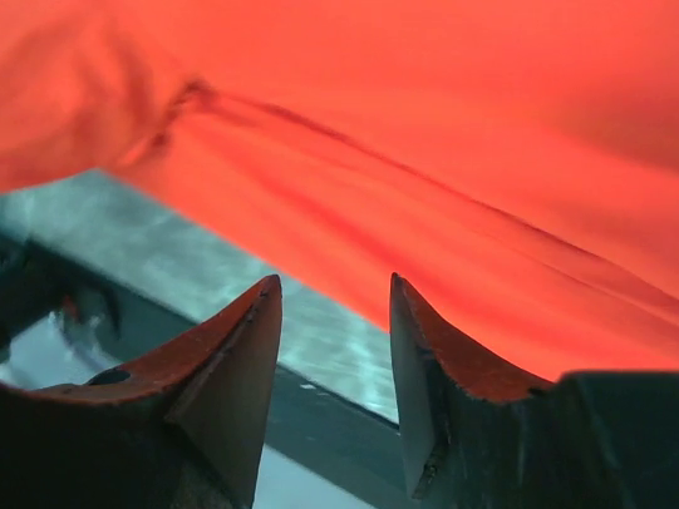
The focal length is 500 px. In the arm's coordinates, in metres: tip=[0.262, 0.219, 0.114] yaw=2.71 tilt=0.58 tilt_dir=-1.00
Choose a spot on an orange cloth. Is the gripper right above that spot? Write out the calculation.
Orange cloth: pixel (493, 115)
Where the gripper would land: (448, 161)
Gap right in the image ≈ 0.017 m
Gap up in the image ≈ 0.025 m
Image right, in the arm's axes = (cos(yaw), sin(yaw)) = (cos(2.71), sin(2.71)) = (-0.908, 0.418)
Image up, in the arm's axes = (-sin(yaw), cos(yaw)) = (-0.418, -0.908)
Move = gap right × image right + gap up × image up = 0.017 × (-0.908, 0.418) + 0.025 × (-0.418, -0.908) = (-0.026, -0.016) m
Target = tip + move = (0.262, 0.219) + (-0.026, -0.016) = (0.236, 0.203) m
Distance to move = √((-0.026)² + (-0.016)²) = 0.031 m
Lined up (within 0.02 m)? 0.031 ≥ 0.02, so no
